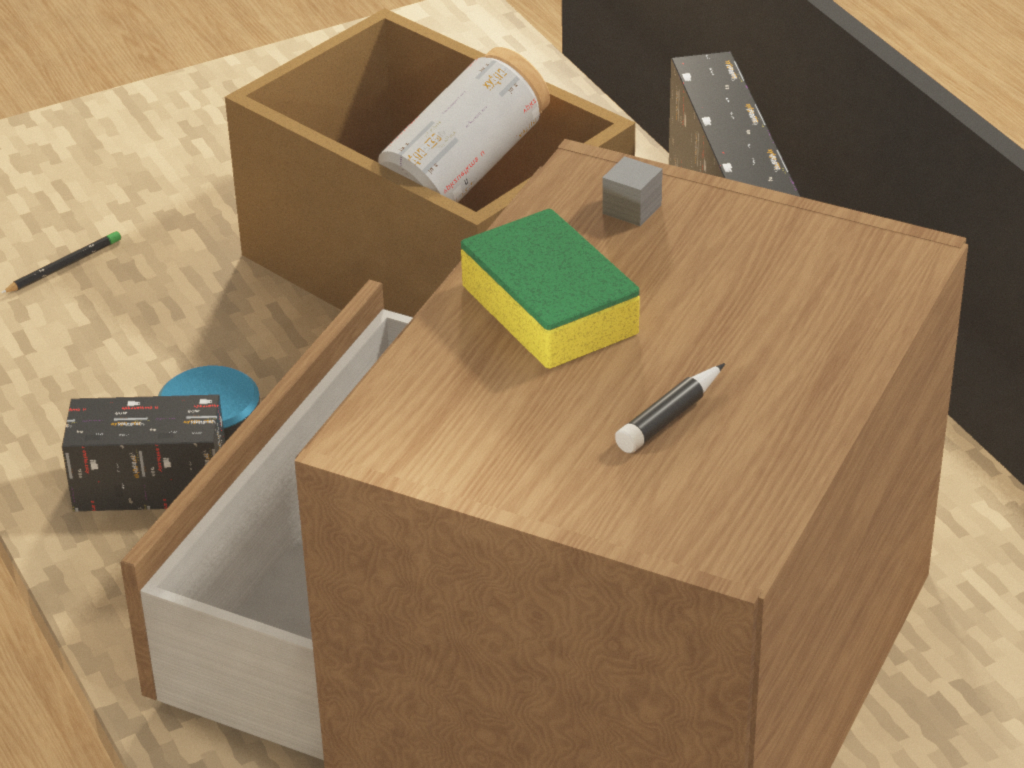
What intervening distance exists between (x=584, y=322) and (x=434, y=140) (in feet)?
1.578

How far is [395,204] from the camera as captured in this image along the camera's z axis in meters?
2.037

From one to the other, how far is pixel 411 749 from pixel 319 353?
36.7 cm

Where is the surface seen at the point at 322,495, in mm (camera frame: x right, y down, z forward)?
(-119, 70, 1535)

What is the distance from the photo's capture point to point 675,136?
84.16 inches

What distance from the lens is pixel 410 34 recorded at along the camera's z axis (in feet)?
7.283

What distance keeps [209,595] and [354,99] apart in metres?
0.619

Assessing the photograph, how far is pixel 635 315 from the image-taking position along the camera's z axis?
1609mm

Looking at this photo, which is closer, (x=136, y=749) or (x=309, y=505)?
(x=309, y=505)

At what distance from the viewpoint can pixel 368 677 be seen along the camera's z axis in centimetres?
162.3

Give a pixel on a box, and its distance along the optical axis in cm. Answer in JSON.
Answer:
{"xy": [138, 449], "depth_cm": 192.7}

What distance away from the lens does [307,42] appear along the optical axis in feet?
8.309

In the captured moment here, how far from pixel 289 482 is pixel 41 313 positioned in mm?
415

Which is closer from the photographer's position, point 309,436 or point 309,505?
point 309,505

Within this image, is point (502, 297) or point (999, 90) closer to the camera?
point (502, 297)

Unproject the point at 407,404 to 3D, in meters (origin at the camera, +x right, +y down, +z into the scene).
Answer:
(-0.067, 0.013, 1.570)

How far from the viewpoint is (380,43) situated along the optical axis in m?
2.244

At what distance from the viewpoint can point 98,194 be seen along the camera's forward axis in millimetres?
2321

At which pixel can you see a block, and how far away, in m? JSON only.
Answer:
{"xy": [632, 191], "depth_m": 1.705}
